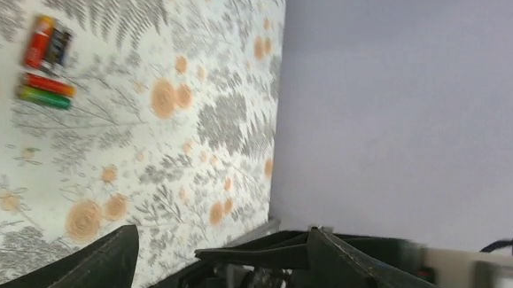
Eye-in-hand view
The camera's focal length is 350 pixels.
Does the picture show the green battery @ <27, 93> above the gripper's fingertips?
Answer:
Yes.
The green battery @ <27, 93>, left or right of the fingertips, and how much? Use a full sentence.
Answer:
With respect to the gripper tips, the lateral displacement of the green battery @ <27, 93> is 0.154 m to the left.
